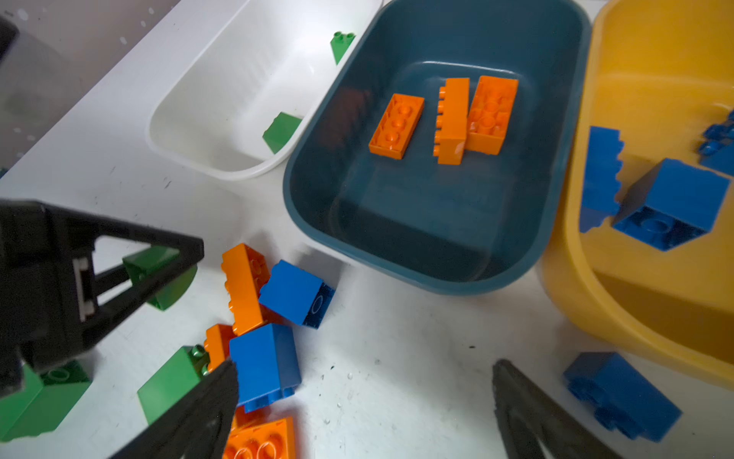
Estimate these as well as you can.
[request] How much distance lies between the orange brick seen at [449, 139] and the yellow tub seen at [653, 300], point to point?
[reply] Straight line: 16.4 centimeters.
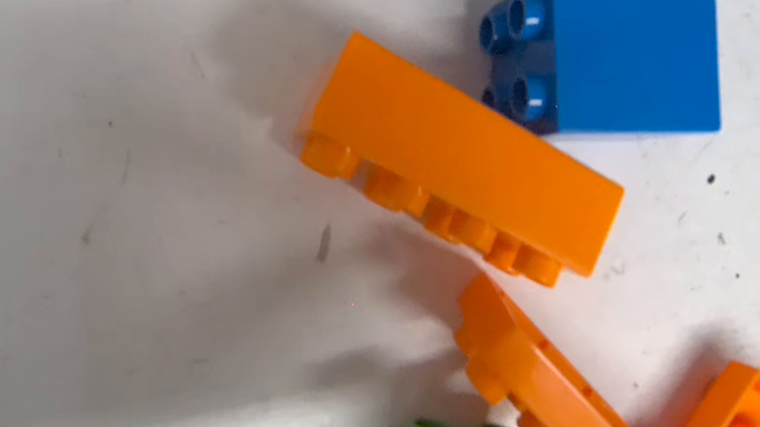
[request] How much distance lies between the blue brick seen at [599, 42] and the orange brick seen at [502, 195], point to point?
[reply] Straight line: 3.6 centimeters.
